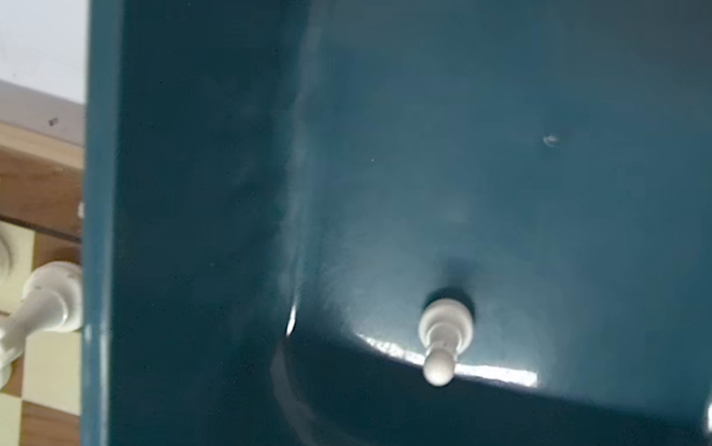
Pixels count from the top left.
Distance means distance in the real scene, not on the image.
| Distance (point (140, 18), point (39, 252)) | 102 mm. |
| range to point (398, 349) | 181 mm. |
| point (140, 18) range from camera | 102 mm. |
